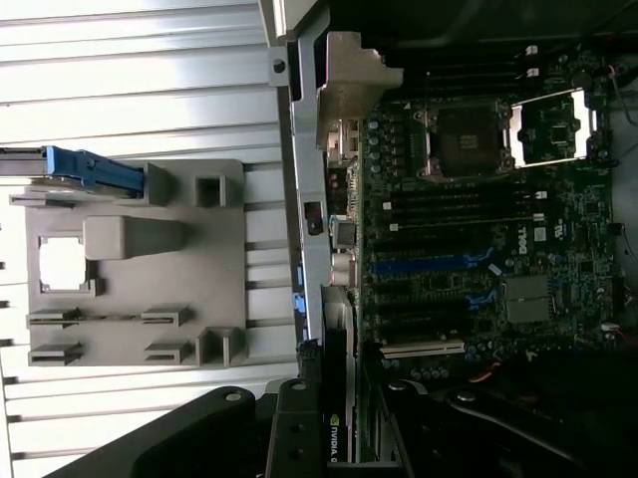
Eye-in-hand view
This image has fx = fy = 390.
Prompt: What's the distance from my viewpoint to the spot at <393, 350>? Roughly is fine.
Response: Estimated at 37 centimeters.

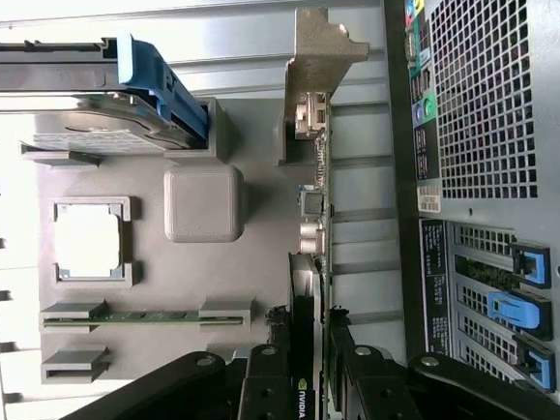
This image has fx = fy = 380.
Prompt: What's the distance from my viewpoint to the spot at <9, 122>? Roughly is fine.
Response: Estimated at 16 centimeters.

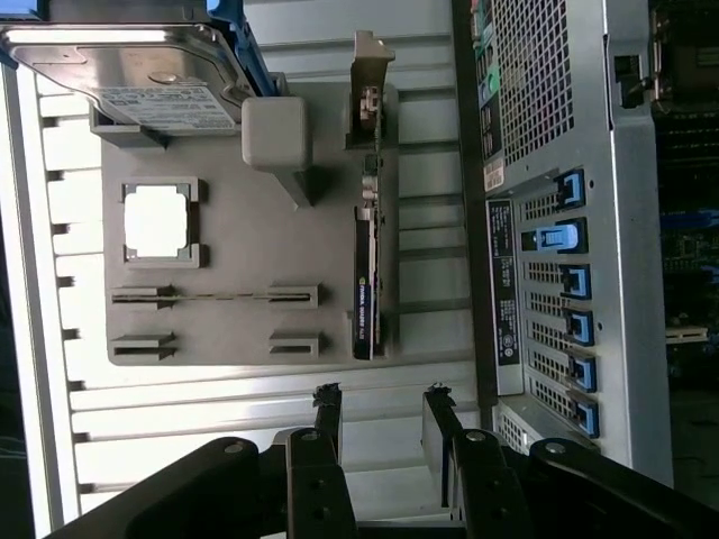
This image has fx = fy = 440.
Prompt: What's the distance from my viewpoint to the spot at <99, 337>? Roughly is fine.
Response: Estimated at 33 centimeters.

